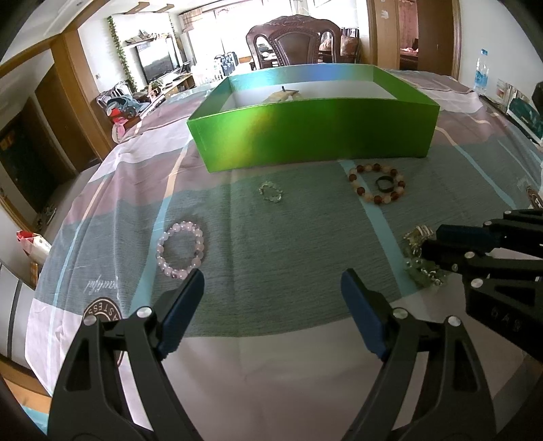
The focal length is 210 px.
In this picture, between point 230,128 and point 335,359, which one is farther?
point 230,128

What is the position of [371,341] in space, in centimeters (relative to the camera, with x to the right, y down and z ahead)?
(4.2, 5.3, 6.8)

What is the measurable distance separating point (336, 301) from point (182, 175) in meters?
0.227

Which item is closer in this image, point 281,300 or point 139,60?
point 281,300

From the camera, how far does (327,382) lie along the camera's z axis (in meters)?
0.093

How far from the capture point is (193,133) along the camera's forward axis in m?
0.197

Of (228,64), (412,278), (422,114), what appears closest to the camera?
(412,278)

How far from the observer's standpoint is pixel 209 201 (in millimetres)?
209

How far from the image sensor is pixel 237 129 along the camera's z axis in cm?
19.4

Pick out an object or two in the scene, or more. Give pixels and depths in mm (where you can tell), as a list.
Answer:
- water bottle (481, 76)
- dark wooden chair (293, 46): 743 mm
- green box (315, 135): 197 mm
- pink bead bracelet (181, 249)
- small bag (32, 243)
- red-and-white bead bracelet (377, 183)

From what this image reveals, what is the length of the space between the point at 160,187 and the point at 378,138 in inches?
10.54

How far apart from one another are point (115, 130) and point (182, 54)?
3437 mm

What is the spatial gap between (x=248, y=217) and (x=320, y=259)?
2.93 inches

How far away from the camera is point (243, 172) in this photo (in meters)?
0.231

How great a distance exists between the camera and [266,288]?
0.142m

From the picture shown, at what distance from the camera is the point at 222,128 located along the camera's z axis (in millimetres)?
193

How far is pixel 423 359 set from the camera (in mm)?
84

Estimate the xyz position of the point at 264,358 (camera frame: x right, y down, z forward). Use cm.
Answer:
(-0.5, 9.0, 11.0)
